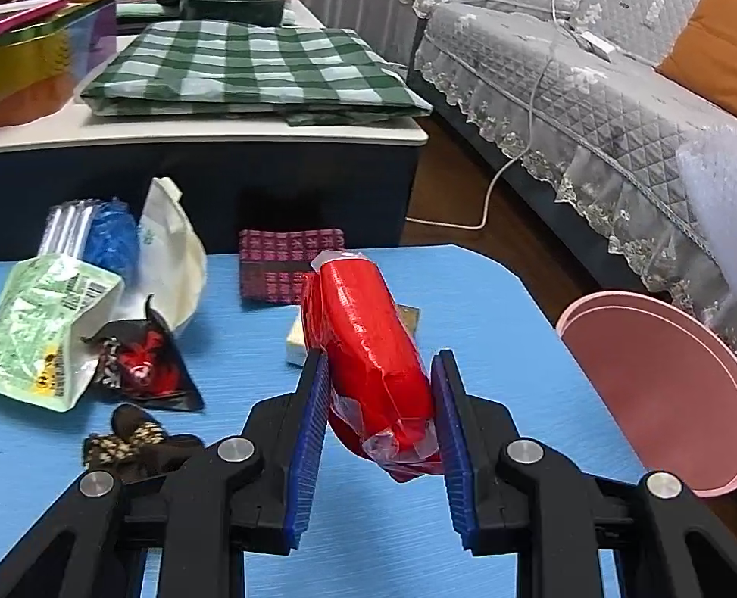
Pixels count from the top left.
What is the distance between the red plastic package at pixel <372, 351> and the white pouch at pixel <175, 244>, measured point to point? Tell me briefly.
=> 20.2 cm or so.
From where the camera is, is the surface at <365, 217> the more distant one compared to the green pouch at pixel <35, 336>?
=> Yes
which one is more distant the white pouch at pixel <175, 244> or the surface at <519, 44>
Tell me briefly.
=> The more distant is the surface at <519, 44>.
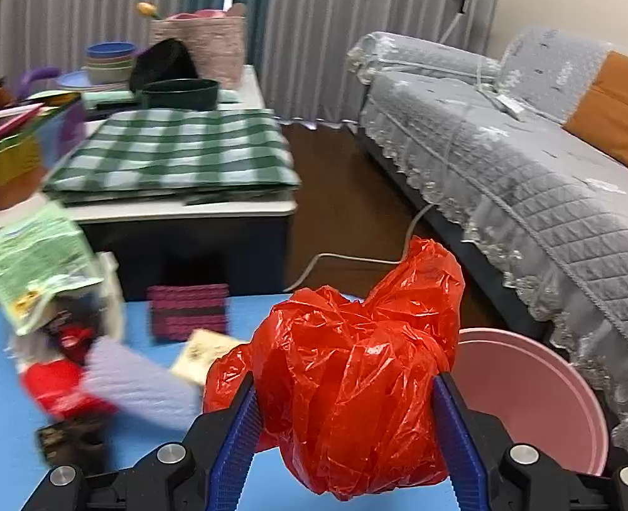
What is the distance between the crumpled red plastic bag at pixel <356, 394> and the red wrapper at pixel <58, 394>, measured point to point? Tell me briefly.
=> 22.7 cm or so.
From where the camera is, is the red wrapper at pixel <58, 394> the more distant one compared to the crumpled red plastic bag at pixel <356, 394>?
=> Yes
which one is more distant the surface at <189, 416> or the yellow box at pixel <198, 359>
Tell me briefly.
=> The more distant is the yellow box at pixel <198, 359>.
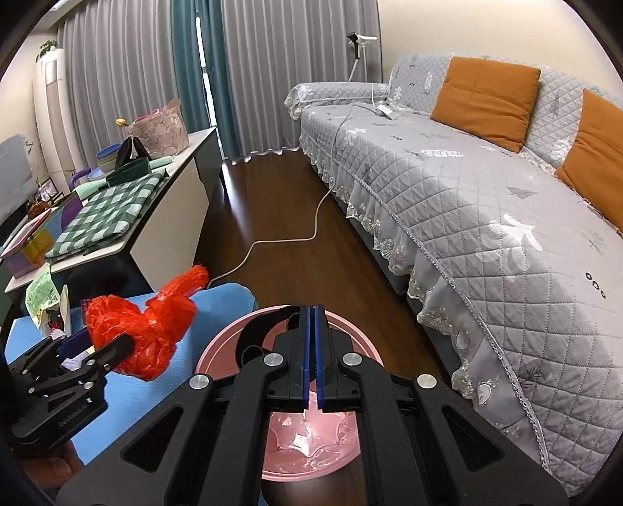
What is the distance between the pink bin at pixel <218, 350> and the surface at <394, 267>, measured point to point? Tell me briefly.
=> 42.9 cm or so.
From where the camera is, is the pink bin at pixel <218, 350> the more distant one compared to the surface at <186, 94>?
=> No
which one is more distant the surface at <115, 270> or the surface at <340, 58>
Tell me briefly.
=> The more distant is the surface at <340, 58>.
